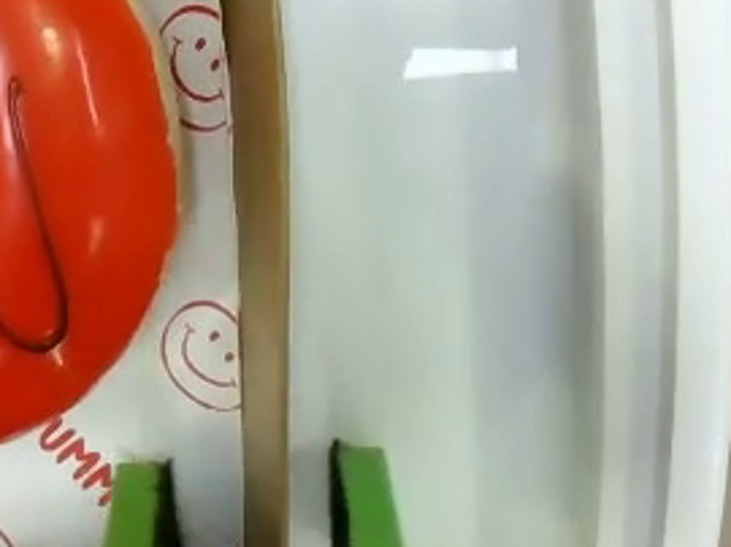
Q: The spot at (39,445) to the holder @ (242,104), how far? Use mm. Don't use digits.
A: sixty-eight millimetres
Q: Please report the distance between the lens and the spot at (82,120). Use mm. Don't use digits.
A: one hundred nine millimetres
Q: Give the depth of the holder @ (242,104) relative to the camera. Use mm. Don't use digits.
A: one hundred thirty-five millimetres
